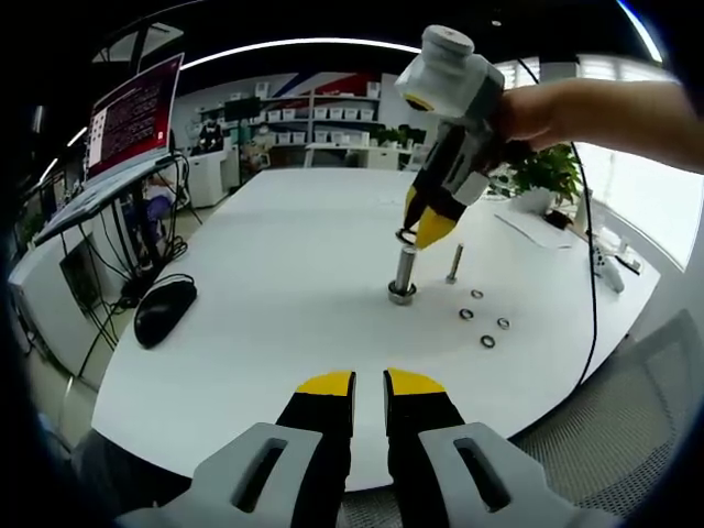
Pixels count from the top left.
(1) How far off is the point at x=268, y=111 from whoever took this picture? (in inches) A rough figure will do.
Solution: About 159 inches.
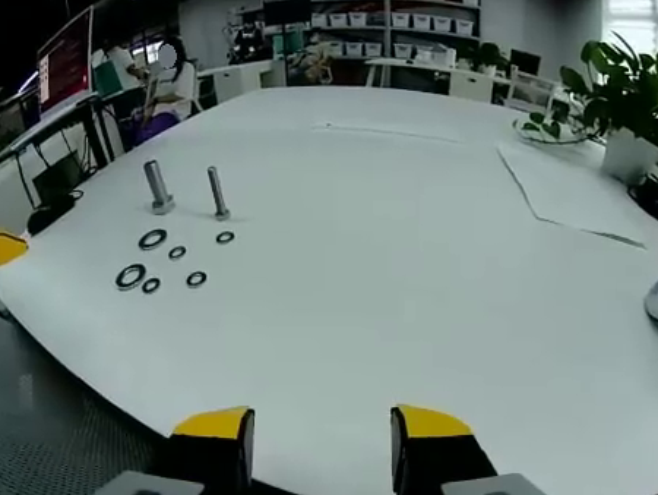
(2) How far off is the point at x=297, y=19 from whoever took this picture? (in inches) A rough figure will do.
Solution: About 124 inches.
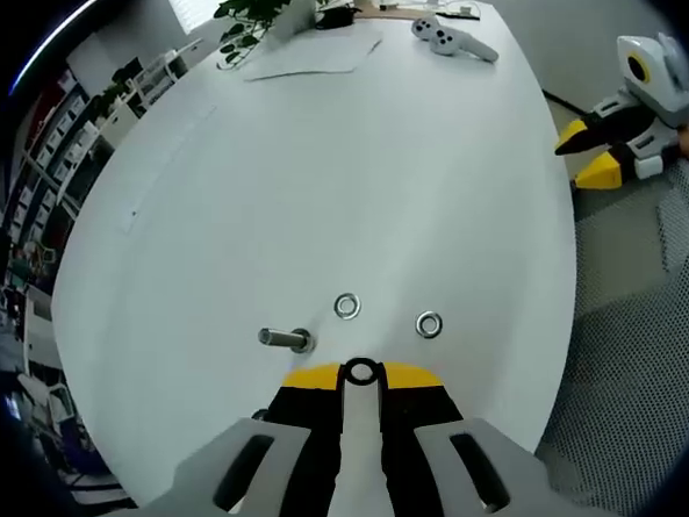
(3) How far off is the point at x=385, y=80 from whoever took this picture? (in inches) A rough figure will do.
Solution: About 11 inches.
